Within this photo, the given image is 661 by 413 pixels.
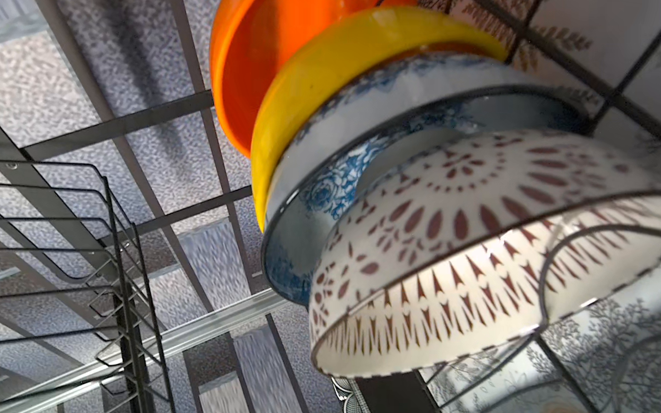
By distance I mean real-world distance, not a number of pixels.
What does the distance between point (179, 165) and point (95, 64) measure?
0.139m

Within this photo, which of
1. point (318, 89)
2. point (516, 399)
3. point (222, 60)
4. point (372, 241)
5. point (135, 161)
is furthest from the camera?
point (135, 161)

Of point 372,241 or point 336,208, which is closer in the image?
point 372,241

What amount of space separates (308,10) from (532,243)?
15.6cm

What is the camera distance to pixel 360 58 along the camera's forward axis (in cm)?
12.6

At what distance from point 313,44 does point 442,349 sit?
0.428 feet

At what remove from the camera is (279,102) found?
0.453 feet

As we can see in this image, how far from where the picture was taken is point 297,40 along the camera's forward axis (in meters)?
0.226

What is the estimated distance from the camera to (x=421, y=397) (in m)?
0.292

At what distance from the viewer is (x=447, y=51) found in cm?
12.6

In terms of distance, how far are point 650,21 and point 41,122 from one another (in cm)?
40.6

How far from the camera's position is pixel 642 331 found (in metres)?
0.158

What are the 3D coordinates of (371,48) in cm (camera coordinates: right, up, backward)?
(1.2, 4.6, -12.7)

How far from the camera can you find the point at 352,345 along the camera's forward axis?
0.156 metres

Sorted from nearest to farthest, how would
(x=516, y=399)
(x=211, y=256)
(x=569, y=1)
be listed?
(x=569, y=1) → (x=516, y=399) → (x=211, y=256)

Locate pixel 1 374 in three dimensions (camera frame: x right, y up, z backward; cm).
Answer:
(-56.3, -26.7, -53.5)

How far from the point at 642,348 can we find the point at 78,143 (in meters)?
0.303

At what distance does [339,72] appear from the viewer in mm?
126

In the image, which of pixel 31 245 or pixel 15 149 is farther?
pixel 31 245

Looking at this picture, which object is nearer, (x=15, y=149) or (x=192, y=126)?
(x=15, y=149)

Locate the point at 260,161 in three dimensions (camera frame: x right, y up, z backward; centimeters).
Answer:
(-2.7, 1.6, -14.3)

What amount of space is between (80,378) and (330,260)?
0.771 m

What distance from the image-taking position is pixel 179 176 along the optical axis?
17.44 inches
